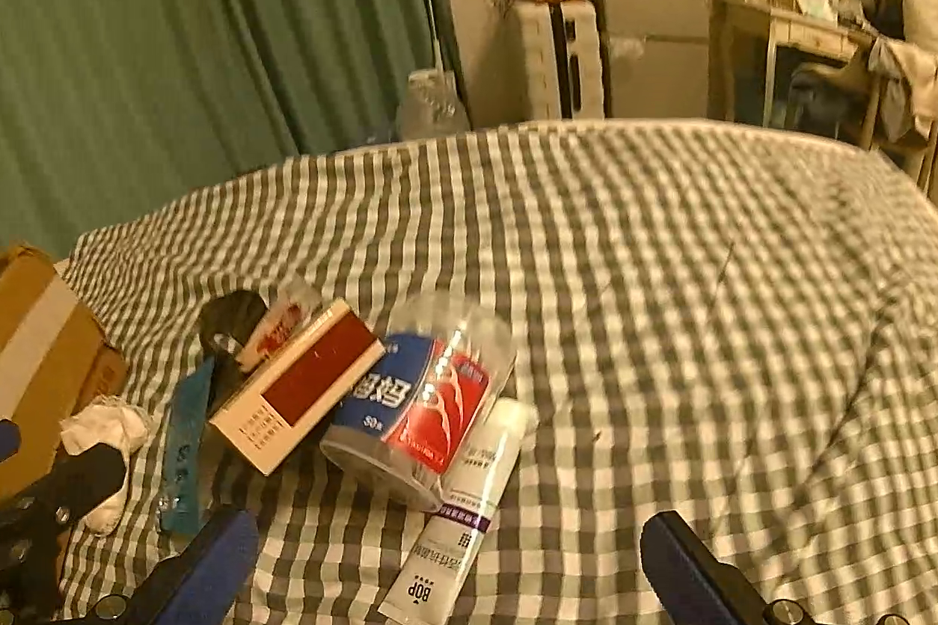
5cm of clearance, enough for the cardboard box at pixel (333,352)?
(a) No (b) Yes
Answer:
b
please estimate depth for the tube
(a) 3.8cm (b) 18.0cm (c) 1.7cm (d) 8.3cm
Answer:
b
